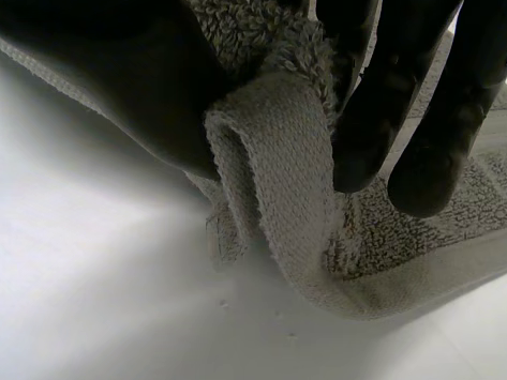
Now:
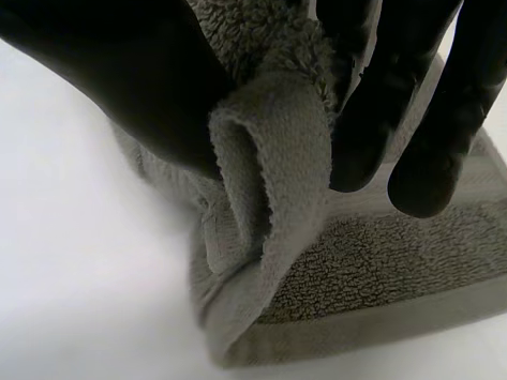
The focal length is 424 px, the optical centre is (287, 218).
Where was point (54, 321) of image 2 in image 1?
out of view
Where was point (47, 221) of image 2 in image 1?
out of view
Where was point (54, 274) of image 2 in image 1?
out of view
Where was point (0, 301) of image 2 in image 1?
out of view
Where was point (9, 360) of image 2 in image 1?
out of view
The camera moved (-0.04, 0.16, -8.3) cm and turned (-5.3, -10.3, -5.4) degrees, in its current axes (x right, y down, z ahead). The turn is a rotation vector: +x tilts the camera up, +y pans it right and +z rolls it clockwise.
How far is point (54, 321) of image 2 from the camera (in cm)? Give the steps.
Same point in image 1: out of view, so can't triangulate
Depth ≈ 19.2 cm
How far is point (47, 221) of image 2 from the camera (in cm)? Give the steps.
Same point in image 1: out of view, so can't triangulate
Depth ≈ 21.2 cm
